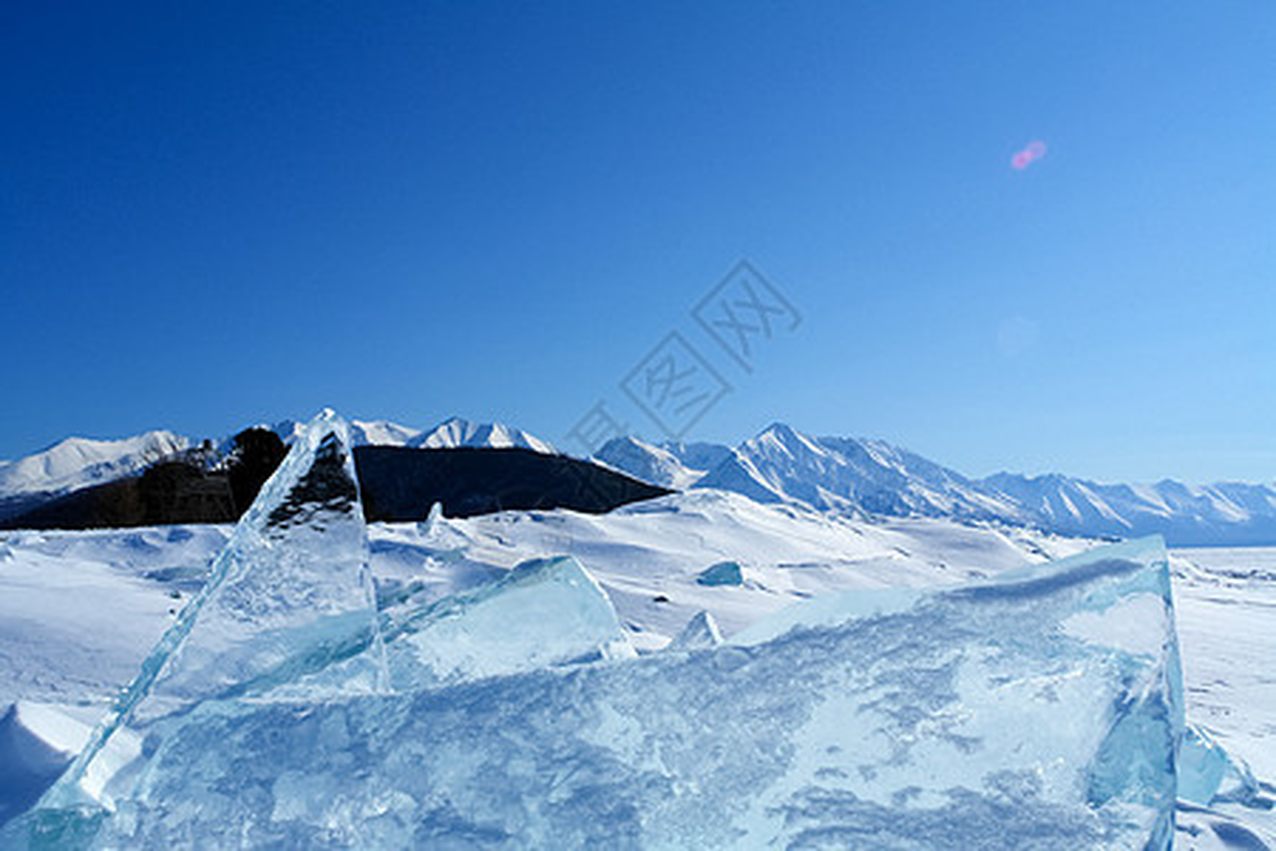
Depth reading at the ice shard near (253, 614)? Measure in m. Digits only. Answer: 1.23
